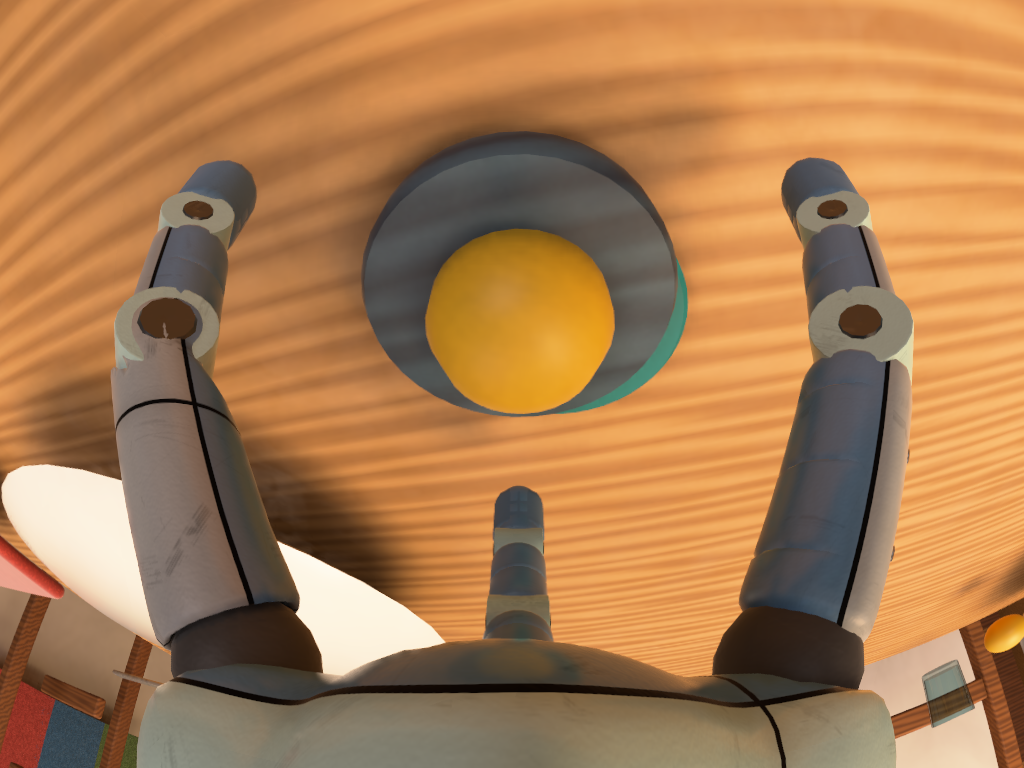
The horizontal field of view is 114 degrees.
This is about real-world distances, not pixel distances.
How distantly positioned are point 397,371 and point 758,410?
15.6 cm

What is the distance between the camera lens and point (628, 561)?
0.987 feet

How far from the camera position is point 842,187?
0.088 metres

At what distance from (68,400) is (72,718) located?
249.8 cm

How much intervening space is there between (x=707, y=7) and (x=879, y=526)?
0.440ft

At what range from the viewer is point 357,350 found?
0.625ft

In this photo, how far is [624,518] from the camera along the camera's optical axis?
267 millimetres

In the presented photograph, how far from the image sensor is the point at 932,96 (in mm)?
112

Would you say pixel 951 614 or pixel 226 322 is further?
pixel 951 614

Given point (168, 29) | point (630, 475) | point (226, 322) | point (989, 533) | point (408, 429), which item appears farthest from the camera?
point (989, 533)

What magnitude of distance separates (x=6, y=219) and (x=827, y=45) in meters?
0.319

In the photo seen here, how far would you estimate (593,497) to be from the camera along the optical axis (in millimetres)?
253

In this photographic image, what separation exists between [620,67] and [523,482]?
0.605 ft

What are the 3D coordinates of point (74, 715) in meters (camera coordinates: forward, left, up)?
(1.335, 1.940, -1.470)

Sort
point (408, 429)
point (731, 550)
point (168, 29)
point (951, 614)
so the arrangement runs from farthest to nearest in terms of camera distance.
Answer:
point (951, 614) > point (731, 550) > point (408, 429) > point (168, 29)

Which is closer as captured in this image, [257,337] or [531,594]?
[531,594]

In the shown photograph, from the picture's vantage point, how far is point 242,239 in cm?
15.7

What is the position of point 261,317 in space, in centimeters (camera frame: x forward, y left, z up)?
(18.0, 9.6, 2.5)

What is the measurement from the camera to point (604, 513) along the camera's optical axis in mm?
263

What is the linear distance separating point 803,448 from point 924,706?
54.49 inches

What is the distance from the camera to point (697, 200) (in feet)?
0.485

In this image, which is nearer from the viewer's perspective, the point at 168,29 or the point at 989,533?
the point at 168,29

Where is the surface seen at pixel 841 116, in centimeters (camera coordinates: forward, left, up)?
(12.3, -10.4, 8.4)
